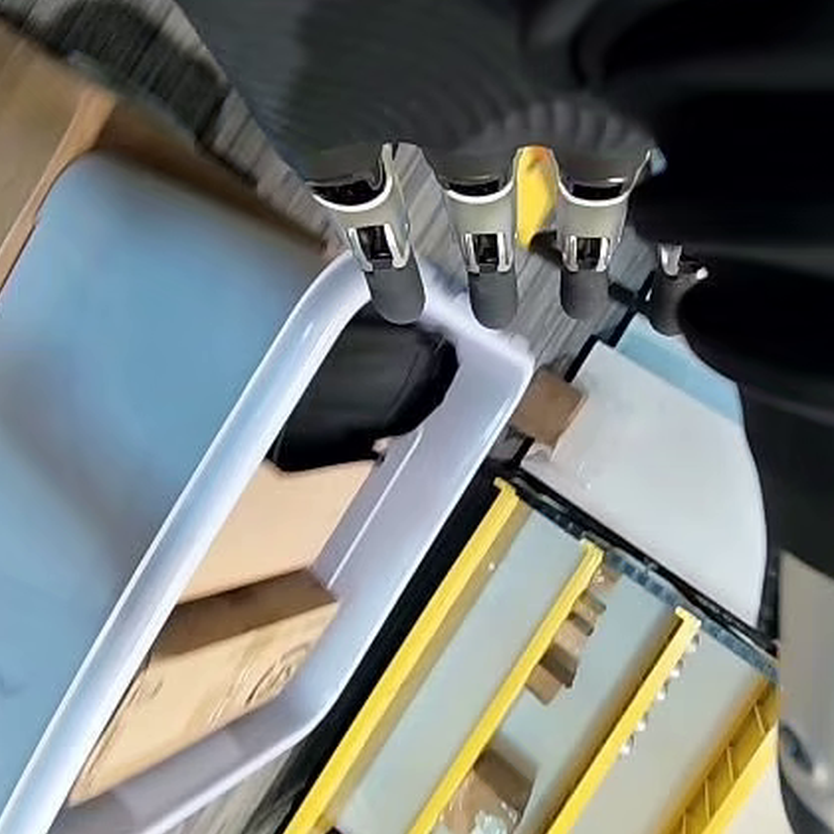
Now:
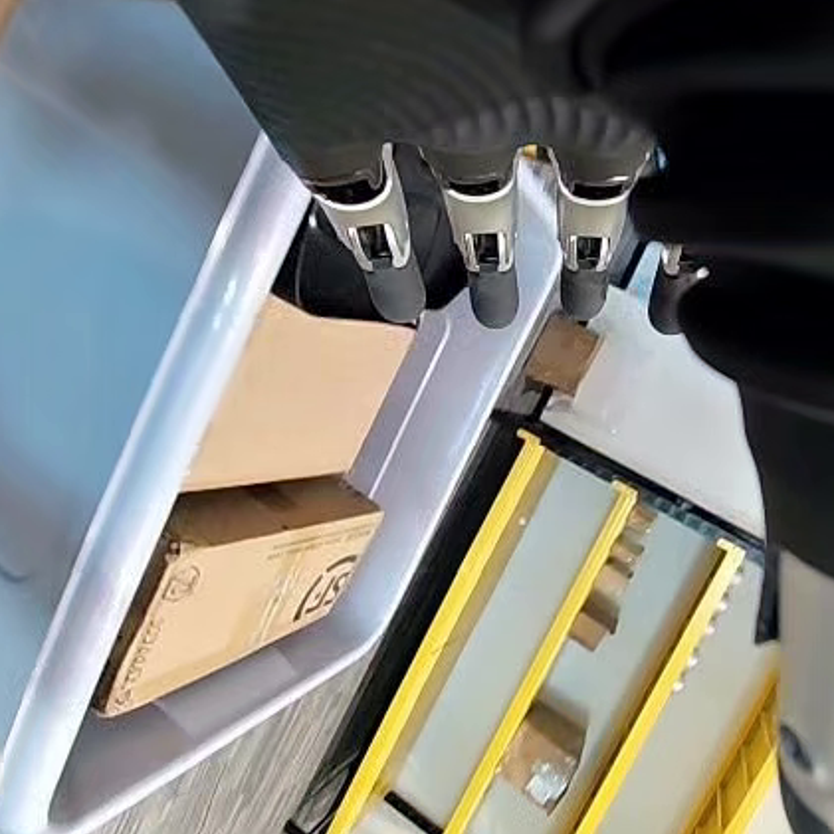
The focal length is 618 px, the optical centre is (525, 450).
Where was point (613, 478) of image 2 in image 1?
[582, 535]
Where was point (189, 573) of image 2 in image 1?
[154, 680]
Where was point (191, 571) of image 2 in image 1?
[156, 678]
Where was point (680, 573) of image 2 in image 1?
[638, 636]
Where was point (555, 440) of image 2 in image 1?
[532, 489]
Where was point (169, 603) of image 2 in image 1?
[134, 707]
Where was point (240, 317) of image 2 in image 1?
[221, 516]
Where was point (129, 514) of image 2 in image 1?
[107, 672]
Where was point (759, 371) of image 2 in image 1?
on the gripper
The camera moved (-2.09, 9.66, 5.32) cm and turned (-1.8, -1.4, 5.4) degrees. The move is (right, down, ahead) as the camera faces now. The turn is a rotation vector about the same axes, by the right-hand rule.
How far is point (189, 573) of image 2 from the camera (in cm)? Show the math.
In image 1: (154, 680)
Lens distortion: small
Corrected for the turn = (154, 680) rotated by (1.8, 1.4, -5.4) degrees = (200, 687)
Parallax in y = 687 − 573 = 114 px
Pixels from centre = 687 − 450 = 237 px
Depth = (focal length × move down − pixels from centre × move ahead) ÷ parallax = (618 × 9.66 − 237 × 5.32) ÷ 114 = (5969.88 − 1260.84) ÷ 114 = 4709.04 ÷ 114 = 41.3 cm
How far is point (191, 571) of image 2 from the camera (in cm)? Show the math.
In image 1: (156, 678)
Lens distortion: small
Corrected for the turn = (156, 678) rotated by (1.8, 1.4, -5.4) degrees = (202, 685)
Parallax in y = 685 − 571 = 114 px
Pixels from centre = 685 − 450 = 235 px
Depth = (focal length × move down − pixels from centre × move ahead) ÷ parallax = (618 × 9.66 − 235 × 5.32) ÷ 114 = (5969.88 − 1250.2) ÷ 114 = 4719.68 ÷ 114 = 41.4 cm
